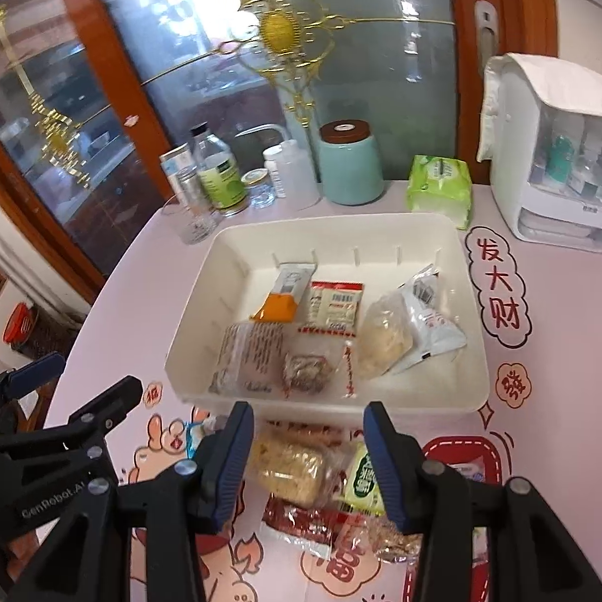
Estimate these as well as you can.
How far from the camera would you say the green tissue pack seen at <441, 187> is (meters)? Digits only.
0.381
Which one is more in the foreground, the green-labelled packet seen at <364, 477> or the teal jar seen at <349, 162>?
green-labelled packet
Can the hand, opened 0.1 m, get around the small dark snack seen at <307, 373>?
Yes.
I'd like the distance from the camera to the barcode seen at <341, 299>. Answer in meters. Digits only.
0.376
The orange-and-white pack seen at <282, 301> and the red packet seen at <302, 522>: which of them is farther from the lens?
orange-and-white pack
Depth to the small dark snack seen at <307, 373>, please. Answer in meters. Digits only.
0.313
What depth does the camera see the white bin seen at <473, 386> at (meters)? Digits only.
0.238
